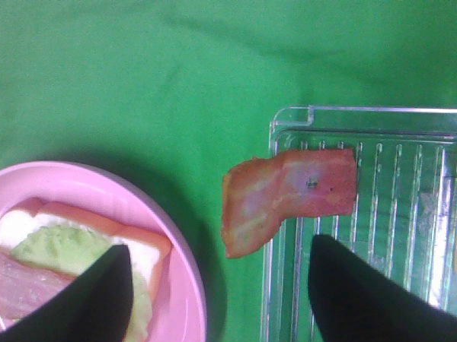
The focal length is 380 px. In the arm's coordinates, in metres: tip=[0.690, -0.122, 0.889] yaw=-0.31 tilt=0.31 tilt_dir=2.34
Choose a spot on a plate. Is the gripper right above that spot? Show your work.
Plate: pixel (85, 186)
Going straight down, the gripper lands at: (243, 213)
Offset right in the image ~ -0.131 m
Offset up in the image ~ -0.019 m, after correcting for the viewing angle (in raw pixels, the point is above the landing spot)
Image right, in the arm's axes = (cos(yaw), sin(yaw)) = (cos(-0.31), sin(-0.31)) = (0.952, -0.305)
Image up, in the arm's axes = (-sin(yaw), cos(yaw)) = (0.305, 0.952)
Move = offset right * image right + offset up * image up = -0.131 * (0.952, -0.305) + (-0.019) * (0.305, 0.952) = (-0.131, 0.022) m
Goal = tip + move = (0.690, -0.122) + (-0.131, 0.022) = (0.559, -0.100) m
Length of the move = sqrt((-0.131)**2 + 0.022**2) = 0.133 m
Lined up (within 0.02 m)? 0.133 >= 0.02, so no
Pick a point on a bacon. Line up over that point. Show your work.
Bacon: pixel (14, 288)
Going straight down, the gripper lands at: (243, 213)
Offset right in the image ~ -0.172 m
Offset up in the image ~ -0.091 m
Image right, in the arm's axes = (cos(yaw), sin(yaw)) = (cos(-0.31), sin(-0.31)) = (0.952, -0.305)
Image up, in the arm's axes = (-sin(yaw), cos(yaw)) = (0.305, 0.952)
Move = offset right * image right + offset up * image up = -0.172 * (0.952, -0.305) + (-0.091) * (0.305, 0.952) = (-0.191, -0.034) m
Goal = tip + move = (0.690, -0.122) + (-0.191, -0.034) = (0.499, -0.156) m
Length of the move = sqrt((-0.191)**2 + (-0.034)**2) = 0.194 m
Lined up already (within 0.02 m)? 0.194 >= 0.02, so no
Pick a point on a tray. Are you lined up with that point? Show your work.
Tray: pixel (400, 227)
Going straight down, the gripper lands at: (243, 213)
Offset right in the image ~ 0.087 m
Offset up in the image ~ -0.031 m
Image right, in the arm's axes = (cos(yaw), sin(yaw)) = (cos(-0.31), sin(-0.31)) = (0.952, -0.305)
Image up, in the arm's axes = (-sin(yaw), cos(yaw)) = (0.305, 0.952)
Move = offset right * image right + offset up * image up = 0.087 * (0.952, -0.305) + (-0.031) * (0.305, 0.952) = (0.073, -0.056) m
Goal = tip + move = (0.690, -0.122) + (0.073, -0.056) = (0.763, -0.178) m
Length of the move = sqrt(0.073**2 + (-0.056)**2) = 0.092 m
Lined up (within 0.02 m)? 0.092 >= 0.02, so no
